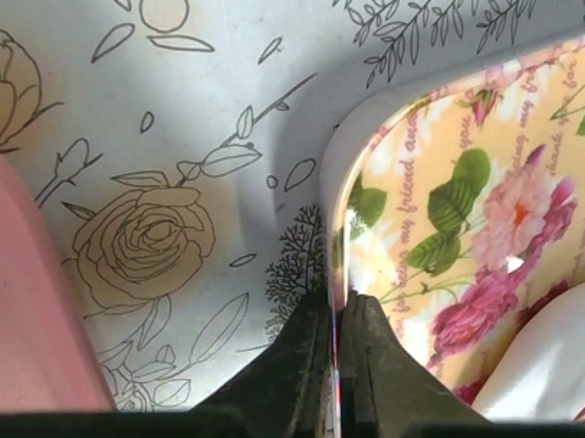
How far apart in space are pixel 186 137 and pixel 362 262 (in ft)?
0.19

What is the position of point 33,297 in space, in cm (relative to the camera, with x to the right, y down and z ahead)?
(-4.4, 1.4, 11.1)

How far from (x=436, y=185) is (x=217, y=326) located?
6.1 centimetres

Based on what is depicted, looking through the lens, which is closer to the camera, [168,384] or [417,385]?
[417,385]

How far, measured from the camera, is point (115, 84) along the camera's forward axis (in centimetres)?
10.1

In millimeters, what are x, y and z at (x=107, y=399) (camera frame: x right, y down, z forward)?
(-38, 38, 132)

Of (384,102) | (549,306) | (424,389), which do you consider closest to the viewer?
(424,389)

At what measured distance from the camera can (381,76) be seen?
0.13 m

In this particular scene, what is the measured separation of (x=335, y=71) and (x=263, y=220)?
0.112ft

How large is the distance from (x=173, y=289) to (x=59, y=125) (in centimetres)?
4.2

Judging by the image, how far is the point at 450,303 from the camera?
0.18 m

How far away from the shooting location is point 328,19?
0.11 metres

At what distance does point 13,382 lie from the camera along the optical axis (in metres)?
0.12

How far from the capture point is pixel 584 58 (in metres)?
0.15

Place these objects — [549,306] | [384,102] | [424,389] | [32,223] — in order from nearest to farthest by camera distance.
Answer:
[424,389]
[32,223]
[384,102]
[549,306]

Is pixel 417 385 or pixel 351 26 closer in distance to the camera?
pixel 417 385

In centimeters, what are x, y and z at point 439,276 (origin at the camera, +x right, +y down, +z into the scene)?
(4.1, 1.6, 16.7)

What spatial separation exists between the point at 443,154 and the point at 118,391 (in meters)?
0.09

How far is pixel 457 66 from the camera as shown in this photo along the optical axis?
0.444ft

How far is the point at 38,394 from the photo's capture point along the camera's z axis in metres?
0.12

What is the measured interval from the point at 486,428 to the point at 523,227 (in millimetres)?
157

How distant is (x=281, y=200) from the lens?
13.0 cm
